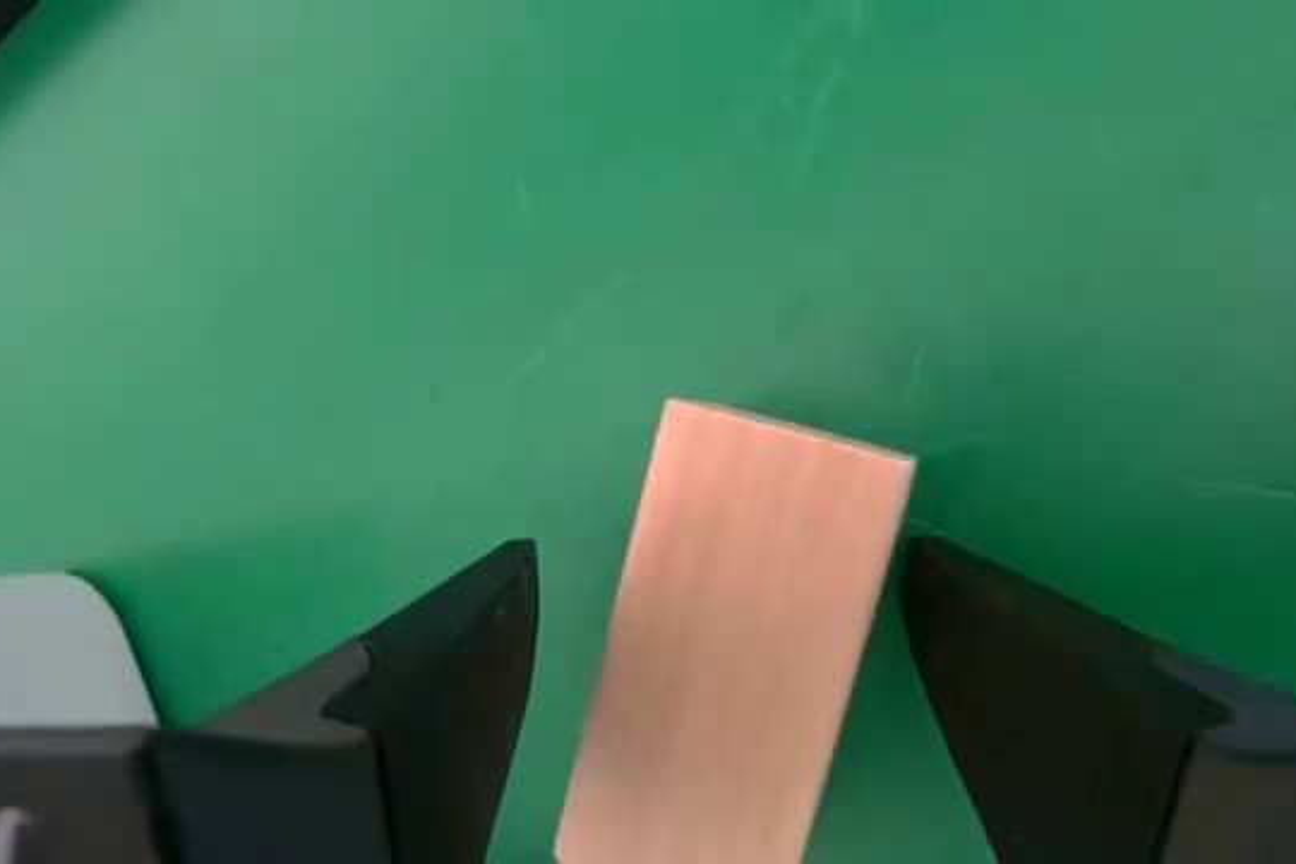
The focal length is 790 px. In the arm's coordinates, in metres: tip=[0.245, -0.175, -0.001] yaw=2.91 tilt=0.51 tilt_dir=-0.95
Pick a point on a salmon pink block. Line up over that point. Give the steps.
Salmon pink block: at (750, 627)
Where the gripper would land: (718, 573)
Gap right in the image ≈ 0.010 m
Gap up in the image ≈ -0.002 m
Image right, in the arm's axes = (cos(yaw), sin(yaw)) = (cos(2.91), sin(2.91)) = (-0.973, 0.230)
Image up, in the arm's axes = (-sin(yaw), cos(yaw)) = (-0.230, -0.973)
Move = gap right × image right + gap up × image up = 0.010 × (-0.973, 0.230) + (-0.002) × (-0.230, -0.973) = (-0.009, 0.004) m
Target = tip + move = (0.245, -0.175) + (-0.009, 0.004) = (0.236, -0.171) m
Distance to move = √((-0.009)² + 0.004²) = 0.010 m
Already lined up (within 0.02 m)? 0.010 < 0.02, so yes
